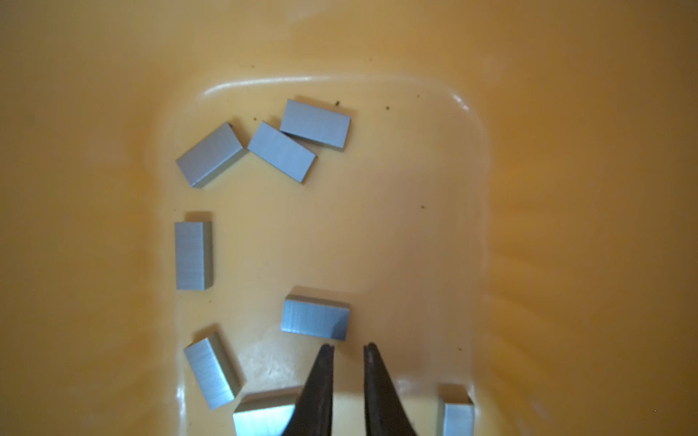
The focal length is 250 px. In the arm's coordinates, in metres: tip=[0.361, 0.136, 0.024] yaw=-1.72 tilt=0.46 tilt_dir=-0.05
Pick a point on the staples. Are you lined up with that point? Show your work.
Staples: pixel (315, 319)
Going straight down, the gripper lands at: (345, 343)
Offset right in the image ≈ -0.011 m
Offset up in the image ≈ 0.013 m
Image right, in the arm's axes = (cos(yaw), sin(yaw)) = (cos(-1.72), sin(-1.72)) = (-0.149, -0.989)
Image up, in the arm's axes = (-sin(yaw), cos(yaw)) = (0.989, -0.149)
Move = offset right * image right + offset up * image up = -0.011 * (-0.149, -0.989) + 0.013 * (0.989, -0.149) = (0.014, 0.009) m
New position = tip + move = (0.361, 0.136) + (0.014, 0.009) = (0.375, 0.145) m
Distance to move = sqrt(0.014^2 + 0.009^2) = 0.017 m
Lined up (within 0.02 m)? 0.017 < 0.02, so yes
